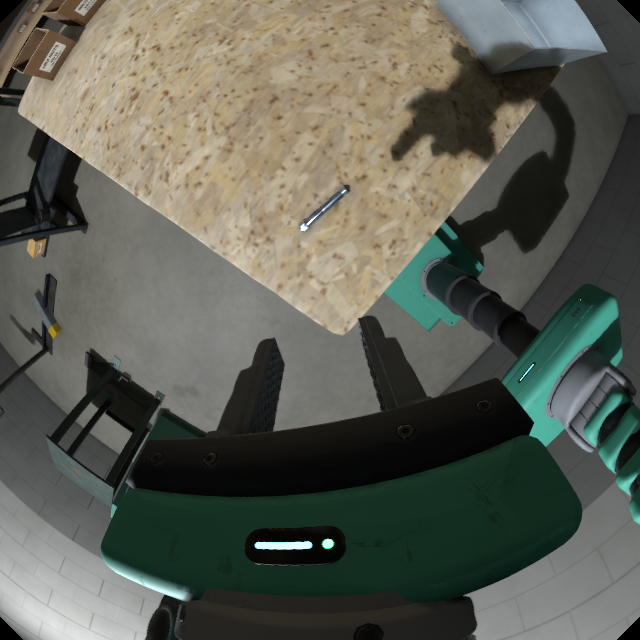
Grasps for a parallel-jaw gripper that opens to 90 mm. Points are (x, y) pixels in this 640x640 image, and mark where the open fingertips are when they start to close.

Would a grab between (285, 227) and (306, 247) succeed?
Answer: No

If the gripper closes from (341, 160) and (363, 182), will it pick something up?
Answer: No

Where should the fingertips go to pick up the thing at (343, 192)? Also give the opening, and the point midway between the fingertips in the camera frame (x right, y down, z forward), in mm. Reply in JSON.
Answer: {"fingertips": [[313, 200], [331, 218]], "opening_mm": 36, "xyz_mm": [4, -158, 353]}

